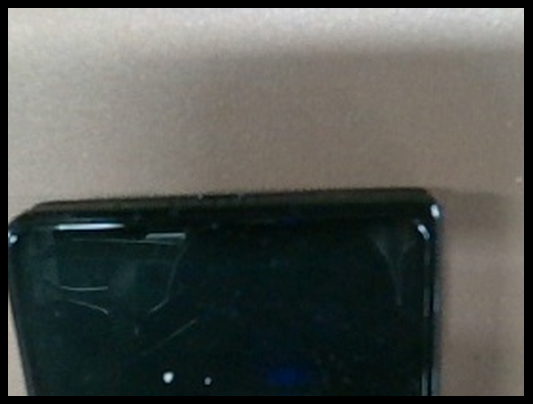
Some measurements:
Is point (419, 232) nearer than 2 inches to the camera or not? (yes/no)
no

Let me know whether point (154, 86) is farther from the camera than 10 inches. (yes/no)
no

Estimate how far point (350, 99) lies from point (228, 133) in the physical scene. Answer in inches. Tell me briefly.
Just about 0.9 inches.

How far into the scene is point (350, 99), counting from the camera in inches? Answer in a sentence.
It's roughly 4.8 inches from the lens.

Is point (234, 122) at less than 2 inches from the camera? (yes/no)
no

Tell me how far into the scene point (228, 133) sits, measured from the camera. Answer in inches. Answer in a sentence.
Its depth is about 5.0 inches.

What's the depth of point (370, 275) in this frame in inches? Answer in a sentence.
It's roughly 4.4 inches from the lens.

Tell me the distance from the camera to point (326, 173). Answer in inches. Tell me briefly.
4.9 inches or so.

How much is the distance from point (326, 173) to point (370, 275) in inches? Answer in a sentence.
The distance is about 0.9 inches.

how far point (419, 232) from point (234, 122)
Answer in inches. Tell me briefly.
About 1.5 inches, straight-line.

